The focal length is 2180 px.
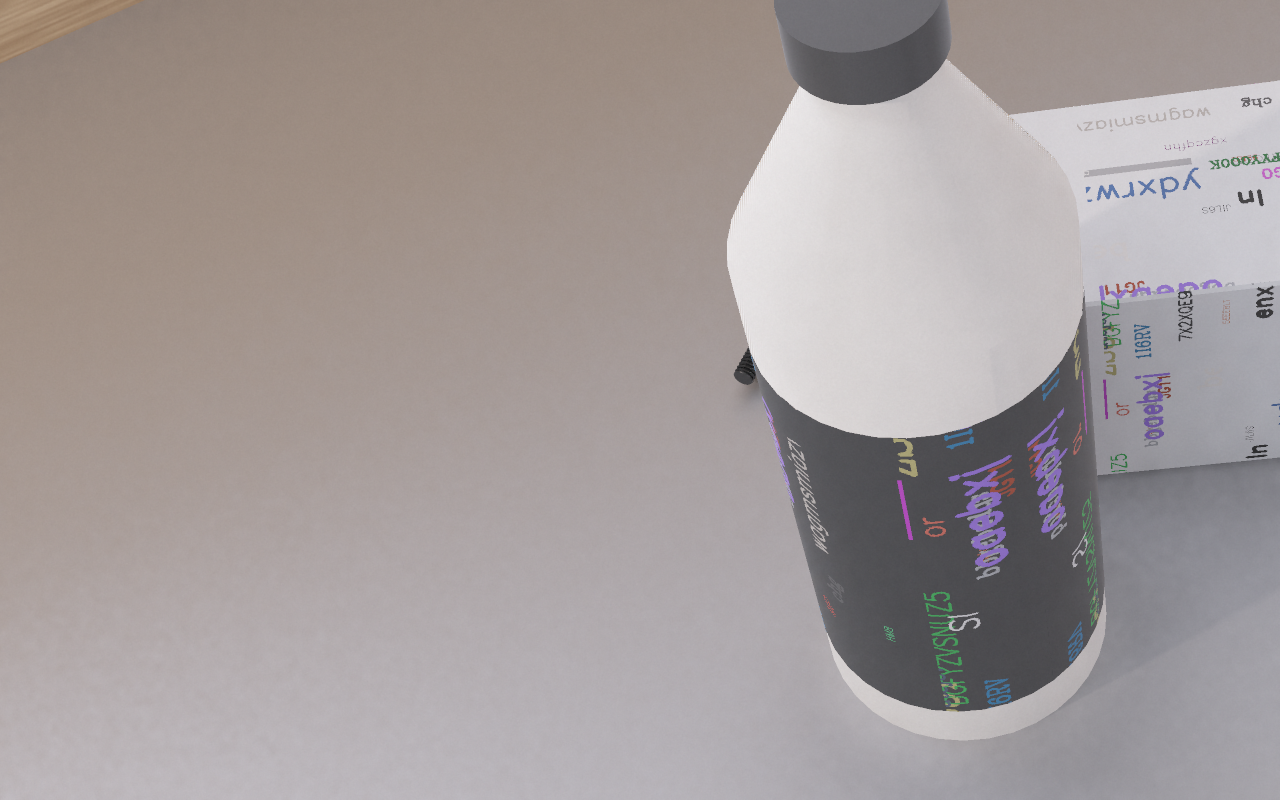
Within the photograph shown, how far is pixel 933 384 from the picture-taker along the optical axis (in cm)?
41.4

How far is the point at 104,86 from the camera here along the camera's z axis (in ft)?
2.418

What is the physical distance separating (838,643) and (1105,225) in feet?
0.390

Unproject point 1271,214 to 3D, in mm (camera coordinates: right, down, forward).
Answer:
(149, -44, 513)

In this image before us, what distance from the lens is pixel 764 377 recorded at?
1.456 feet

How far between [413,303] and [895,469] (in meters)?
0.247

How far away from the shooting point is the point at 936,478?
17.28 inches

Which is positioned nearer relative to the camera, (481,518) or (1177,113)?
(1177,113)

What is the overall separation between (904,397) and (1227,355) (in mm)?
140

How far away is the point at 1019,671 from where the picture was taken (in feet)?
1.661

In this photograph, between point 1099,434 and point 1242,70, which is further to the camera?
point 1242,70

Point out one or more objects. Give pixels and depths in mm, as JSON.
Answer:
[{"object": "bottle", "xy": [925, 373], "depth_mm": 411}]

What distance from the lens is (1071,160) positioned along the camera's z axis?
0.536 m

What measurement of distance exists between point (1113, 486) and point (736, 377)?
0.107 meters

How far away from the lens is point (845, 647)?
20.52 inches

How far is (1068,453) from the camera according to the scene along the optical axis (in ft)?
1.497

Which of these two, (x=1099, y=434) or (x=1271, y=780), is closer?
(x=1271, y=780)

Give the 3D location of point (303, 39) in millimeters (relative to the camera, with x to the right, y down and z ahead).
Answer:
(-113, -121, 730)
